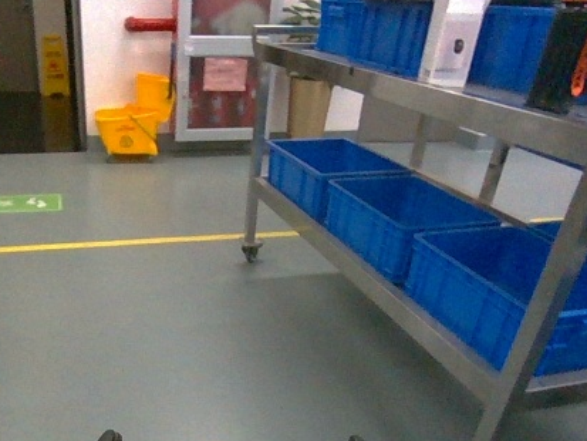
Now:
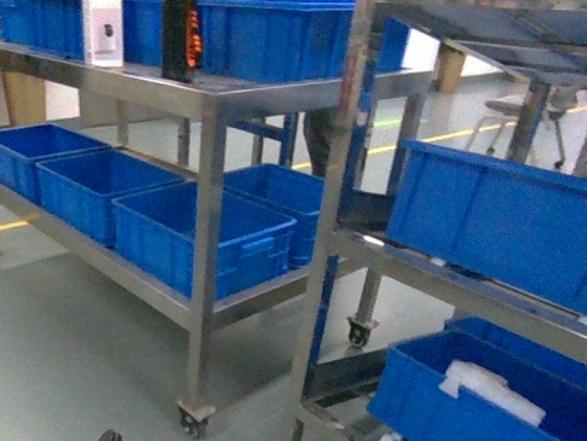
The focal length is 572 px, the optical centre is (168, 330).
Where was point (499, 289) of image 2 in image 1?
out of view
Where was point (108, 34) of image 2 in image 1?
[457, 51]
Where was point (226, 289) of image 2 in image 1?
[545, 366]
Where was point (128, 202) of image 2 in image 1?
[434, 240]
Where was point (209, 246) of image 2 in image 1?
[548, 314]
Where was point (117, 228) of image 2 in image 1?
[412, 265]
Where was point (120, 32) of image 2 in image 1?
[471, 48]
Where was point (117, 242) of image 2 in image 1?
[408, 280]
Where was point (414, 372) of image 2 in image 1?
out of view
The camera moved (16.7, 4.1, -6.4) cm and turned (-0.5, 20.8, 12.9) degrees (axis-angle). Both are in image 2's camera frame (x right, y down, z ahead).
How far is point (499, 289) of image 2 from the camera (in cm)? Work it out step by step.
Same point in image 1: out of view, so can't triangulate
Depth by eye ~ 90.5 cm
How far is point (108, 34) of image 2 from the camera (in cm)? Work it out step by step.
Same point in image 1: (457, 51)
Lens distortion: small
Corrected for the turn = (457, 51) rotated by (0.5, -20.8, -12.9) degrees = (169, 38)
Disparity in x = 169 - 108 = 61 px
Pixels from centre = 169 - 168 = 1 px
Depth = (focal length * move right - pixels from centre * move ahead) / disparity = (572 * 16.7 - 1 * (-6.4)) / 61 = (9552.4 - (-6.4)) / 61 = 9558.8 / 61 = 156.7 cm
